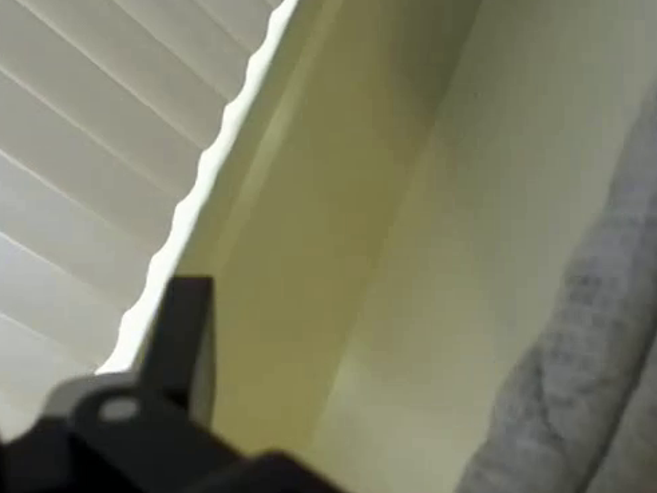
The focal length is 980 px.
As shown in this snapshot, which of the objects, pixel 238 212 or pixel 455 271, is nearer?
pixel 238 212

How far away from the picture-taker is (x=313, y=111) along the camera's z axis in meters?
0.382

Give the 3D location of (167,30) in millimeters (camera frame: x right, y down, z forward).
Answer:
(-55, -75, 333)

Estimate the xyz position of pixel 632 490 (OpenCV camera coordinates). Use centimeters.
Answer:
(5.0, 4.0, 16.6)

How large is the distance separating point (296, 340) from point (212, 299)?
0.768 feet

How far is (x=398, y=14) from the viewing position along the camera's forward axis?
413 mm

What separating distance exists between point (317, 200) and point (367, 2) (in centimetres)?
8.5

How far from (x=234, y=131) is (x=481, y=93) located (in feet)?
0.415

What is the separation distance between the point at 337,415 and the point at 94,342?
0.112m

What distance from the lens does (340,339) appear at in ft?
1.314

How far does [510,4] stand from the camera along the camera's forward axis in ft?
1.461

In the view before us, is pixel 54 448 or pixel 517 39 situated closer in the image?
pixel 54 448

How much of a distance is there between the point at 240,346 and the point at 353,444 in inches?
2.39

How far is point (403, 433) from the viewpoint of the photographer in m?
0.371

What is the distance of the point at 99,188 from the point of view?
319mm

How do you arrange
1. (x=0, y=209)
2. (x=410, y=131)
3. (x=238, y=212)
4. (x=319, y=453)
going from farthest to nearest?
(x=410, y=131) > (x=319, y=453) > (x=238, y=212) > (x=0, y=209)

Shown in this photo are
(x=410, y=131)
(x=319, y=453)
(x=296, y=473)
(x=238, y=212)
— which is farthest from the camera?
(x=410, y=131)

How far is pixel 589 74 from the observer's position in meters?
0.402

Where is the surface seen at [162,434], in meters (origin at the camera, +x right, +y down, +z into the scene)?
(-0.019, 0.021, 0.111)

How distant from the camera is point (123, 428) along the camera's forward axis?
0.112m

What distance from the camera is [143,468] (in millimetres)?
105
